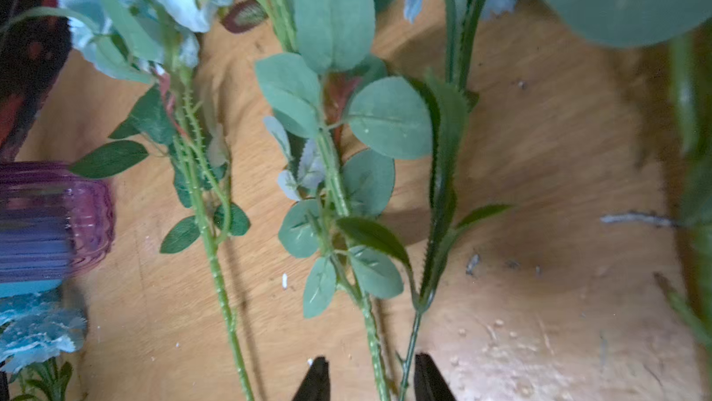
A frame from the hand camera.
The TCP must translate sideways to align with the stem at (416, 323), by 0.9 in to the right.
Measured left/right from the fingertips, the flower at (39, 336) sits 13.0 in to the left.
In the pointing direction, the distance still to close between the jaws and the flower at (39, 336) is 5.7 in.
In the pointing direction, the distance still to close between the jaws and the stem at (416, 323) is 1.2 in.
